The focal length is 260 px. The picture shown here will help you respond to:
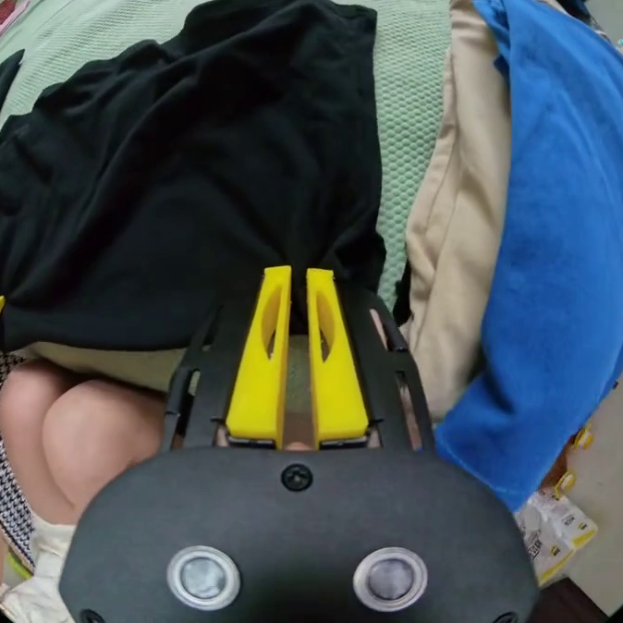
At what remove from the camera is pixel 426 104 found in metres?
0.163

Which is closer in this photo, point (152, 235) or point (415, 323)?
point (415, 323)

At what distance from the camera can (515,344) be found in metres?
0.069

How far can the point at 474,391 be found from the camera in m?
0.086

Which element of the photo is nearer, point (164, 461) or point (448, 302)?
point (164, 461)

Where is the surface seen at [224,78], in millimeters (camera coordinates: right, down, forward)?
(-66, -172, 135)

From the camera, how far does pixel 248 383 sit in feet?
0.238

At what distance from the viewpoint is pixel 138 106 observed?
0.145 metres

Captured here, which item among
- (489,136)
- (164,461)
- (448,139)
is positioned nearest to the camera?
(164,461)

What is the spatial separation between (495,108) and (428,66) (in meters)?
0.129

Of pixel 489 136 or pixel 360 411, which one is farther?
pixel 489 136

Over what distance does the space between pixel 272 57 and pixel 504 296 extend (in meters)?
0.221

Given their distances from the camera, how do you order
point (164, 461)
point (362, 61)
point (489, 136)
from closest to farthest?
point (164, 461), point (489, 136), point (362, 61)

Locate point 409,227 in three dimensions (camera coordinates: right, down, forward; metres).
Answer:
(0.054, -0.045, 0.130)

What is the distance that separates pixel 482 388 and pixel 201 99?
0.243 m

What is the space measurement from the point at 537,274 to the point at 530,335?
1.9 cm

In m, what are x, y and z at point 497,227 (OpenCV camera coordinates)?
(0.084, -0.035, 0.094)

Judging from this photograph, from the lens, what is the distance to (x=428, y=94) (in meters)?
0.161

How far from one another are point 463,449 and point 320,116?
8.17 inches

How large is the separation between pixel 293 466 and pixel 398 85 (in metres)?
0.261

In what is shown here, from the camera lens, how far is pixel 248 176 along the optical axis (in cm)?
15.5

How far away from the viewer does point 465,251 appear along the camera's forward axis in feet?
0.339

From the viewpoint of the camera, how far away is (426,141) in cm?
17.0
